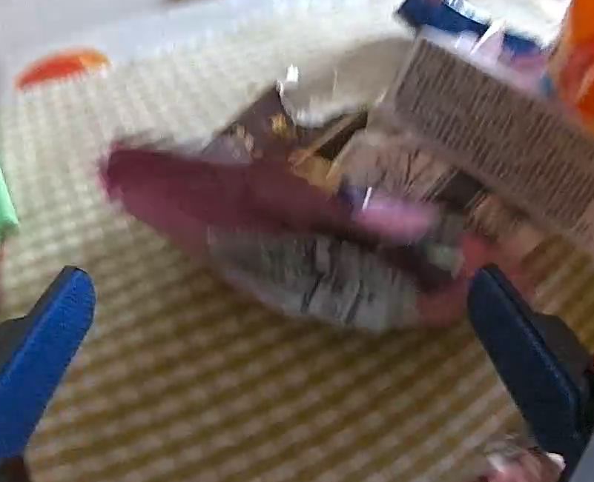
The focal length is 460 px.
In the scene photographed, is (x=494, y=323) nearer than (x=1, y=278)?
Yes

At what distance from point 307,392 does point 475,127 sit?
0.378 feet

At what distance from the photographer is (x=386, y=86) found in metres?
0.269

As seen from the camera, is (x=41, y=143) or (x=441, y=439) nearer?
(x=441, y=439)

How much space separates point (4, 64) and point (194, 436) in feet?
0.978

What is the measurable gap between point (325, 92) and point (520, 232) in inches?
6.03

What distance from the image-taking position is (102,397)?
0.521 ft

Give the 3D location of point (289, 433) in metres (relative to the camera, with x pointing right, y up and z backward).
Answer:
(-0.002, -0.072, -0.158)

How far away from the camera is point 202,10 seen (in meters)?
0.318

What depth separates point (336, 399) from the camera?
0.544 feet

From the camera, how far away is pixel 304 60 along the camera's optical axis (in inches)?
11.05

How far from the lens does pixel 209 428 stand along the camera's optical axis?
157 mm

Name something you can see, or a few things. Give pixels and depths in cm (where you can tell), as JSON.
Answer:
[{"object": "crumpled silver-grey wrapper", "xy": [314, 282]}, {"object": "grey carton", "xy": [507, 135], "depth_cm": 14.7}, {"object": "purple wrapper", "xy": [254, 201]}, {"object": "striped tablecloth", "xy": [254, 452], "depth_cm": 15.3}]

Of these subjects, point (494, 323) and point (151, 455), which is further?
point (151, 455)

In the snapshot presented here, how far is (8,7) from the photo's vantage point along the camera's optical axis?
1.233 feet

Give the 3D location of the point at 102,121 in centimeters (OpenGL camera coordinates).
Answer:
(-11.4, 6.6, -24.3)

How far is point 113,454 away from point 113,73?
0.233 meters

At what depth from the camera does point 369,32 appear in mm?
304
